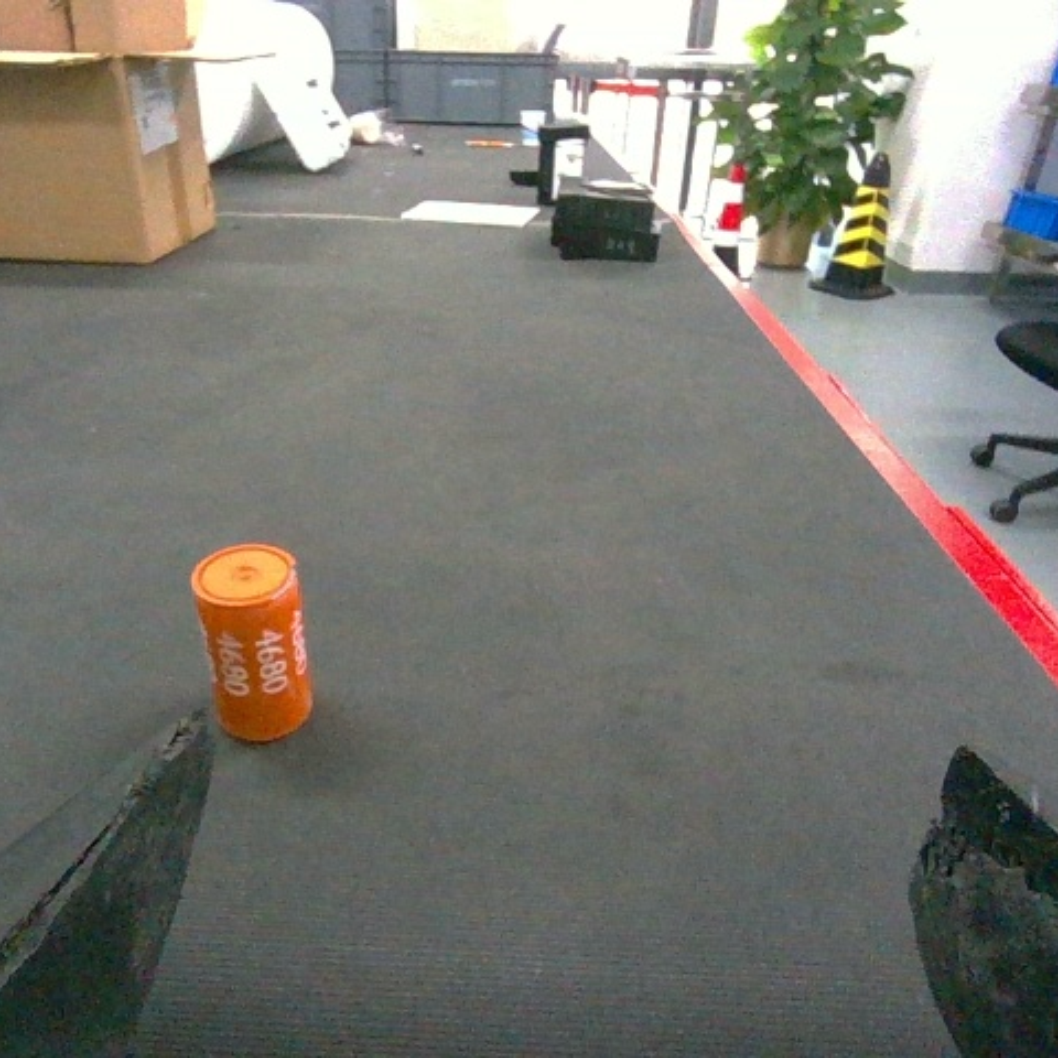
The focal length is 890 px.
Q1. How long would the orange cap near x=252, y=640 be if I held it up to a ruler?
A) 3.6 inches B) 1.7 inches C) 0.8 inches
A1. A

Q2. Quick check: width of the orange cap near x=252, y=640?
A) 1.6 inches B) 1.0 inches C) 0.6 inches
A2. A

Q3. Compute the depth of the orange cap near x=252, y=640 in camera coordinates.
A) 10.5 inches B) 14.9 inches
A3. B

